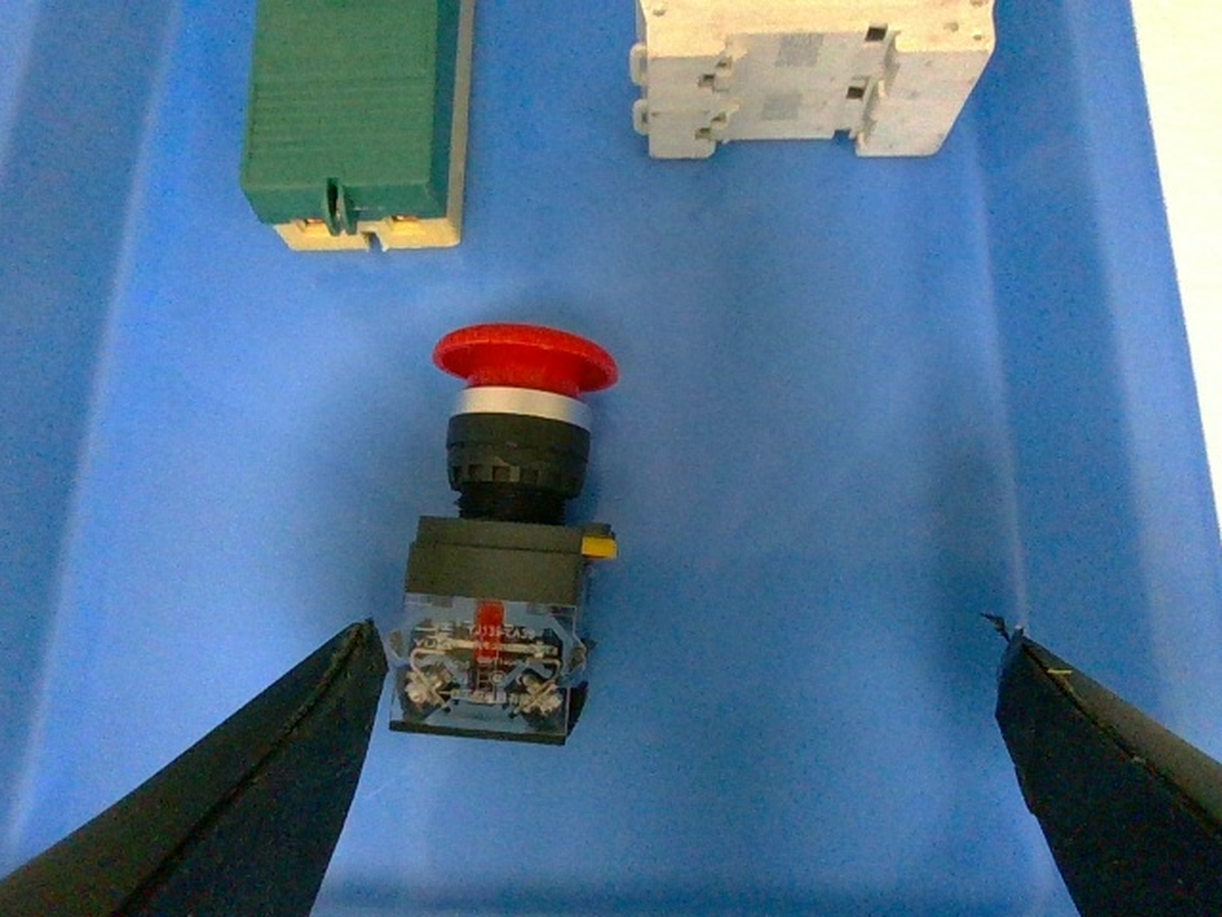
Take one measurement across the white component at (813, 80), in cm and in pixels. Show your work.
Physical span ≈ 7.6 cm
Edges: (632, 80), (976, 80)
Apparent span = 976 − 632 = 344 px
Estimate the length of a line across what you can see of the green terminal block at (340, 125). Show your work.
Physical span ≈ 5.0 cm
Edges: (245, 125), (466, 125)
Apparent span = 466 − 245 = 221 px
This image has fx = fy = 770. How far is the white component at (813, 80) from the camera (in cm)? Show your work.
Distance = focal length × physical span / apparent span = 770 × 7.6 / 344 = 17.0 cm
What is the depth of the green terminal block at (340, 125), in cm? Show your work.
Distance = focal length × physical span / apparent span = 770 × 5.0 / 221 = 17.4 cm
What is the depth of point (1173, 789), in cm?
7.2
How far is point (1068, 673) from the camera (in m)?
0.089
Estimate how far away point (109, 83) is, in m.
0.190
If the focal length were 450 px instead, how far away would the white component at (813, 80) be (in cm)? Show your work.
Distance = focal length × physical span / apparent span = 450 × 7.6 / 344 = 9.9 cm
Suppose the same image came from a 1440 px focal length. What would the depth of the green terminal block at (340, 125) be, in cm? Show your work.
Distance = focal length × physical span / apparent span = 1440 × 5.0 / 221 = 32.6 cm
